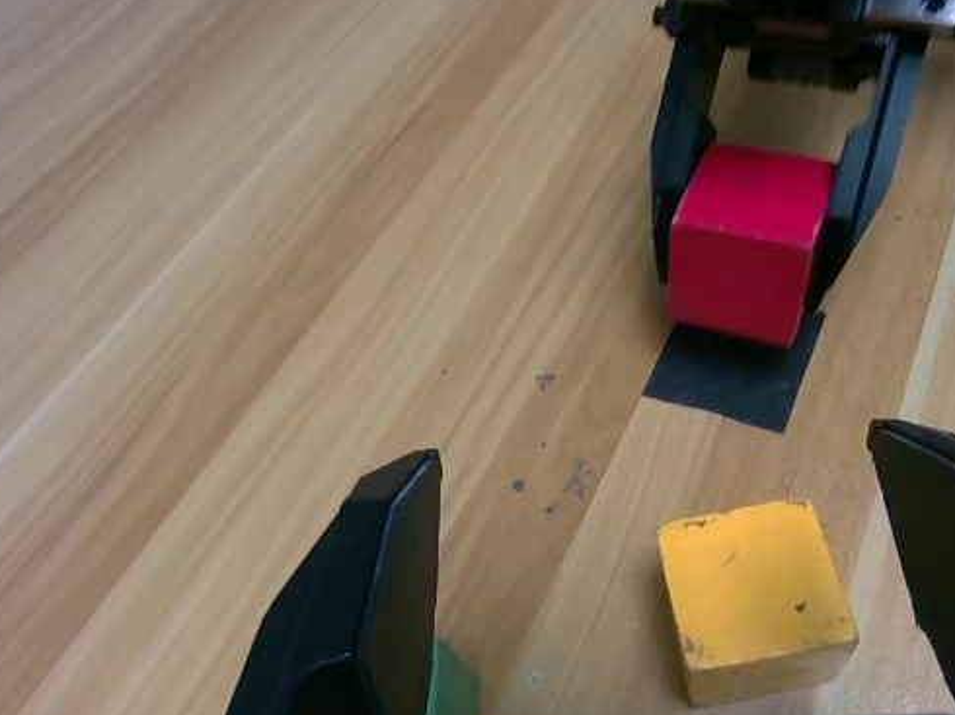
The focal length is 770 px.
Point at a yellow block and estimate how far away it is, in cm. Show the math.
Location: (761, 606)
Opposite edges: (742, 510), (777, 689)
Apparent size = sqrt((777 - 742)^2 + (689 - 510)^2) = 182 px
Real size: about 4.9 cm
Depth = focal length * real size / apparent size = 770 * 4.9 / 182 = 20.7 cm
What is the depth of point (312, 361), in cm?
30.3
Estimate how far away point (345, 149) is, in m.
0.353
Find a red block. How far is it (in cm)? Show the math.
Location: (747, 223)
Opposite edges: (722, 331), (764, 150)
Apparent size = sqrt((764 - 722)^2 + (331 - 150)^2) = 186 px
Real size: about 5.6 cm
Depth = focal length * real size / apparent size = 770 * 5.6 / 186 = 23.2 cm
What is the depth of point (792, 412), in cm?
25.9
